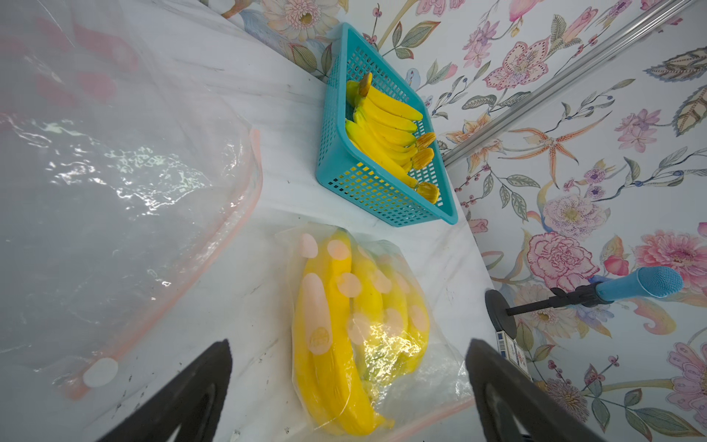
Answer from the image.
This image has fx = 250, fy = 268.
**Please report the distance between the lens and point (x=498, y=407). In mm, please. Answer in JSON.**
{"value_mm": 81}

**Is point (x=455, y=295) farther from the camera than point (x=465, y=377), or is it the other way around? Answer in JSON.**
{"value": "point (x=455, y=295)"}

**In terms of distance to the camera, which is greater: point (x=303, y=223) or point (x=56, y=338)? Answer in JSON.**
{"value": "point (x=303, y=223)"}

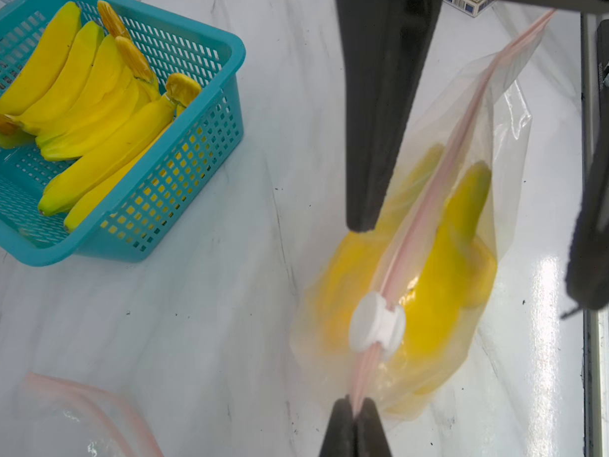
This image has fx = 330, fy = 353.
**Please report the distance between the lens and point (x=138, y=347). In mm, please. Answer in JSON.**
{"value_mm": 349}

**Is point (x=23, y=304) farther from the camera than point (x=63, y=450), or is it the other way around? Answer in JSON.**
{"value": "point (x=23, y=304)"}

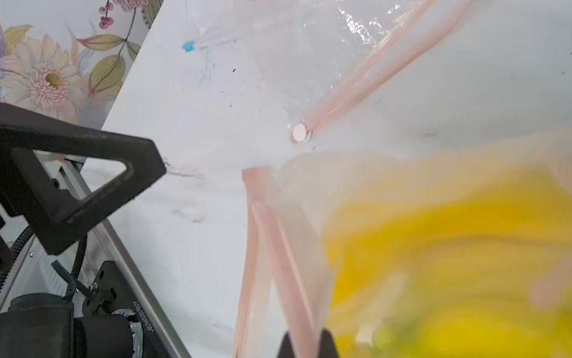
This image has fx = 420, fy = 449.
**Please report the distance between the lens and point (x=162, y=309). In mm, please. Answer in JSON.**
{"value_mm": 470}

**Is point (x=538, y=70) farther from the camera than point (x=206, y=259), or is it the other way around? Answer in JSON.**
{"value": "point (x=206, y=259)"}

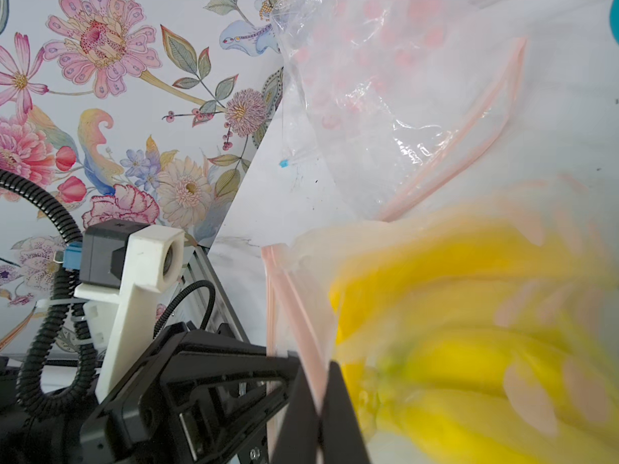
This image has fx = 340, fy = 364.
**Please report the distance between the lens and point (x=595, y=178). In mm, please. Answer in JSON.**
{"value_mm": 246}

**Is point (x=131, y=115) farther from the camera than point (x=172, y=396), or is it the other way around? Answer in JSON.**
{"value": "point (x=131, y=115)"}

